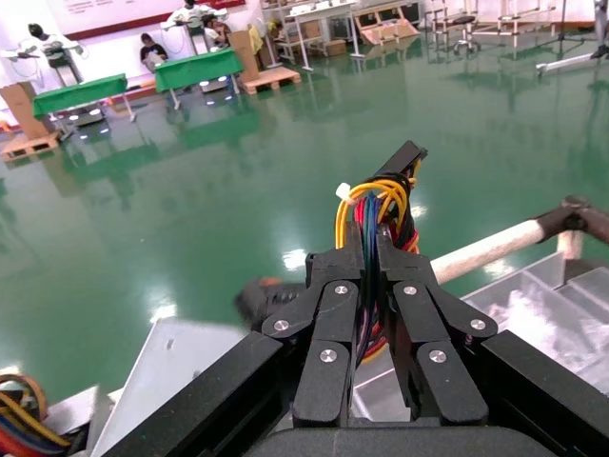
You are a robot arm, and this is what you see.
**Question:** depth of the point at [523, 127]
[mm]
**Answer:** It's 3152 mm away.

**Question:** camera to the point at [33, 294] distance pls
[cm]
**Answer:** 228 cm from the camera.

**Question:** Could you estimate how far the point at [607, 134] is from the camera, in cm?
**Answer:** 274 cm from the camera.

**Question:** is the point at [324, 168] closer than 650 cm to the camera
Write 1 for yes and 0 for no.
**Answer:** 1

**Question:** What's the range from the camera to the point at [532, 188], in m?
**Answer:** Approximately 2.30 m.

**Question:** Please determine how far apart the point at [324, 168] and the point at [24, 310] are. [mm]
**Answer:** Approximately 2010 mm.

